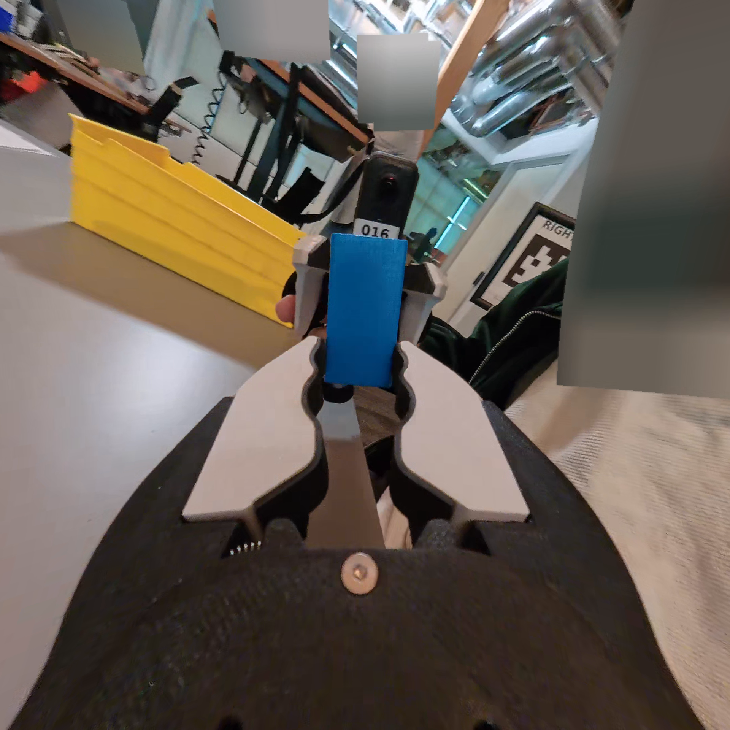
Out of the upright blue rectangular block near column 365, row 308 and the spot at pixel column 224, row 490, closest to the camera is the spot at pixel column 224, row 490.
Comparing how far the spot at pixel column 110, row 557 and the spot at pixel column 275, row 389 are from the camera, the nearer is the spot at pixel column 110, row 557.
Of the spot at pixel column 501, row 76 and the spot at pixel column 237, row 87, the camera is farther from the spot at pixel column 501, row 76.
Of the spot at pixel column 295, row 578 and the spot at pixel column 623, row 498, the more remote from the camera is the spot at pixel column 623, row 498.
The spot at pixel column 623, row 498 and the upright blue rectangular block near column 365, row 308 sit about 19.7 centimetres from each other.
